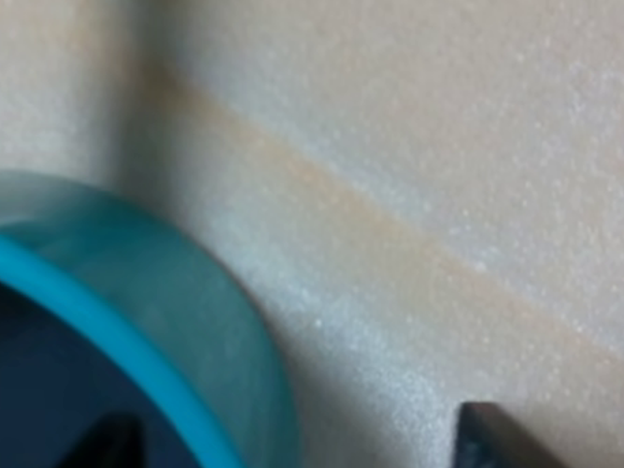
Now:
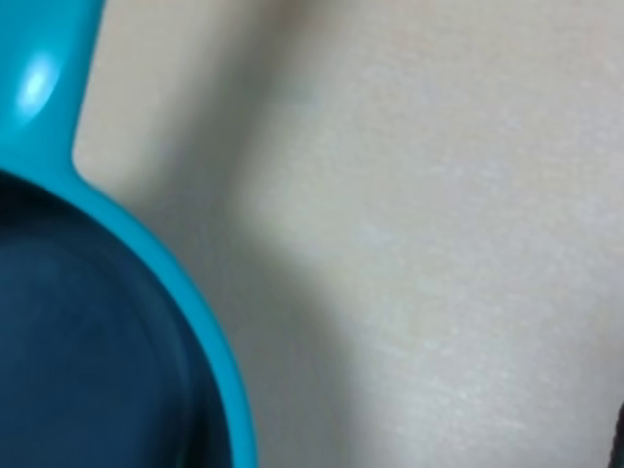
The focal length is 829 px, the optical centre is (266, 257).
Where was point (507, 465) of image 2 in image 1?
out of view
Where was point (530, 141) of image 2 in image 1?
out of view
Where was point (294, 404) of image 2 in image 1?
out of view
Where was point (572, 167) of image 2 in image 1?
out of view
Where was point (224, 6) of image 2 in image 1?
out of view
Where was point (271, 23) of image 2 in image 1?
out of view
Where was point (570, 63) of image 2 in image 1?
out of view
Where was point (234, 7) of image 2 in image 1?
out of view
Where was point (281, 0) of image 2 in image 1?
out of view
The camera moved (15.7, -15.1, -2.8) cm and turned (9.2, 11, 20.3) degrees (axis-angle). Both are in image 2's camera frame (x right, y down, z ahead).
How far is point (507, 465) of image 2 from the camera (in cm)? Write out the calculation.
Match in image 1: out of view, so can't triangulate
Depth by eye: about 19.7 cm
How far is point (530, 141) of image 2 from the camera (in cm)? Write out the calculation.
Match in image 1: out of view, so can't triangulate
Depth by eye: about 19.5 cm
